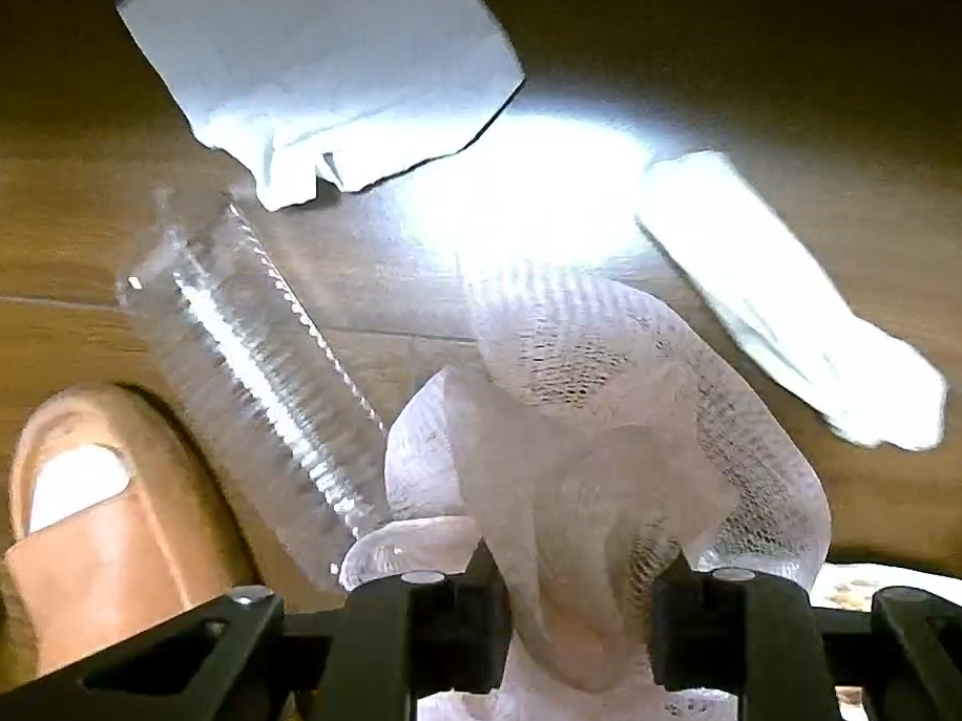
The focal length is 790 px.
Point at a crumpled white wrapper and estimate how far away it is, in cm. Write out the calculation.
Location: (786, 300)
Opposite edges: (746, 353), (827, 273)
Size in pixels = √((827 - 746)² + (353 - 273)²) = 114 px
Actual size ≈ 4.4 cm
Depth = focal length × actual size / size in pixels = 790 × 4.4 / 114 = 30.5 cm
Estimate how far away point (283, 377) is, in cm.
30.7
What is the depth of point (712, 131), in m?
0.28
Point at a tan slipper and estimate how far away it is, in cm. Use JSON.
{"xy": [103, 505], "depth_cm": 27.4}
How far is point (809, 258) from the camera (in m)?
0.29
